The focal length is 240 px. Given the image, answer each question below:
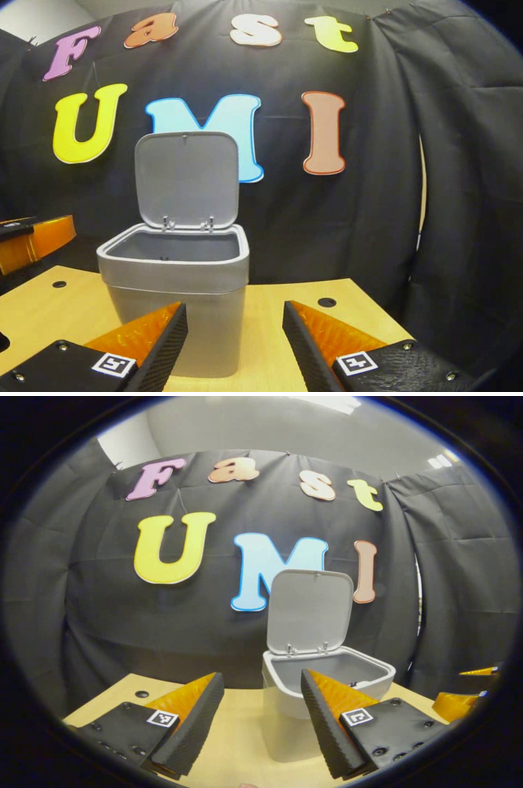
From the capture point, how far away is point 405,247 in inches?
26.57

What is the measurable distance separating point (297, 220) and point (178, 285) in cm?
52.6

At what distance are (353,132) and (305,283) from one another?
0.588m

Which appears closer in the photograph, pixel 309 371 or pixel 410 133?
pixel 309 371

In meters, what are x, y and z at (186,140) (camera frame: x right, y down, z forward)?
(-0.129, -0.112, 0.374)

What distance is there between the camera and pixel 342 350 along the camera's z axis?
79 millimetres

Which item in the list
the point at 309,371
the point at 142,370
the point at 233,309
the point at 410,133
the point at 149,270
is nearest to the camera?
the point at 142,370

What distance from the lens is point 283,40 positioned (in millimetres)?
634

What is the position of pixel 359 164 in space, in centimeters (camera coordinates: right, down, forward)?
(32.7, -11.9, 70.5)

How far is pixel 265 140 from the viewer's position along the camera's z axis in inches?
25.00

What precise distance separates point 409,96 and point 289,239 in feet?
2.384

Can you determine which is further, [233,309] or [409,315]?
[409,315]

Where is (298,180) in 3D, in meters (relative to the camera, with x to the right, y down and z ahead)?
(0.113, -0.056, 0.684)

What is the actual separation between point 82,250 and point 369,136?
1.085 metres

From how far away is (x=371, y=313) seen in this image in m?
0.489

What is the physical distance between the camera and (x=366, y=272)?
72.2 cm

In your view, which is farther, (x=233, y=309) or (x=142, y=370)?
(x=233, y=309)

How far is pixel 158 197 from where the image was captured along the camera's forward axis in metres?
0.391

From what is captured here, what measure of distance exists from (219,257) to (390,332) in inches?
17.88

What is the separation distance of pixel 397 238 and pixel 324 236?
0.884 feet

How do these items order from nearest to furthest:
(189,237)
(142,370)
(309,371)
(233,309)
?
1. (142,370)
2. (309,371)
3. (233,309)
4. (189,237)

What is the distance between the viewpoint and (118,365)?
0.050 metres

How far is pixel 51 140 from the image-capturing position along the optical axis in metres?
0.527
